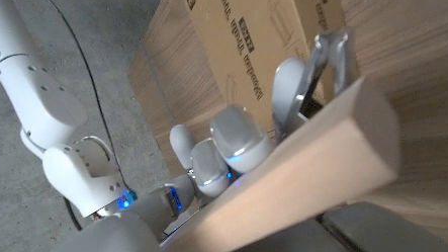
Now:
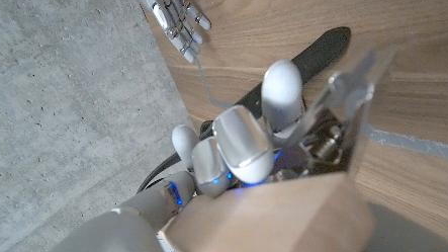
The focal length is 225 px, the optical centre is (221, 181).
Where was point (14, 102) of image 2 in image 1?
[38, 220]
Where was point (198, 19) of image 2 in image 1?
hidden
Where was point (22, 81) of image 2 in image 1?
[49, 202]
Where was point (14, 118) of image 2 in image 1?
[34, 234]
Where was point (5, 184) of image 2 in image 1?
out of view
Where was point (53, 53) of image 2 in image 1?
hidden
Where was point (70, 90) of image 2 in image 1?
hidden
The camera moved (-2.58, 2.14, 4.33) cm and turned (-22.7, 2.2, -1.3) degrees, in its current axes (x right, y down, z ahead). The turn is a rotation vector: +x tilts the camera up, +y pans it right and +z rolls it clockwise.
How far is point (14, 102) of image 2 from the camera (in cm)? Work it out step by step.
Match in image 1: (38, 220)
Lens distortion: small, but non-square pixels can throw off triangulation
Estimated depth ~ 58.2 cm
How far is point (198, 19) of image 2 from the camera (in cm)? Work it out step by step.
Match in image 1: hidden, so can't triangulate
Estimated depth ~ 44.4 cm
